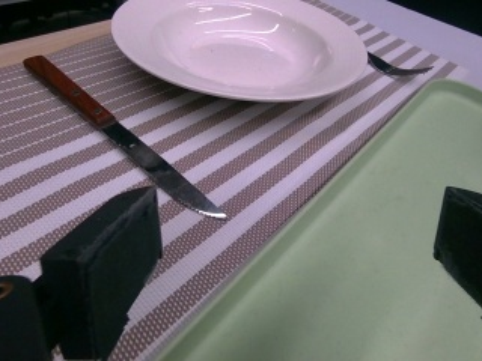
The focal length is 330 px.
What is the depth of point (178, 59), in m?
0.27
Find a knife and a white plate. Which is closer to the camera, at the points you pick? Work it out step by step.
Knife: at (164, 175), depth ≈ 19.7 cm
White plate: at (261, 50), depth ≈ 31.6 cm
Compare the depths: 19.7 < 31.6
Closer: knife
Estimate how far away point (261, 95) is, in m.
0.21
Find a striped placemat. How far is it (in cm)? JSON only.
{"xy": [39, 169], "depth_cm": 18.8}
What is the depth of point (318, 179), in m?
0.22
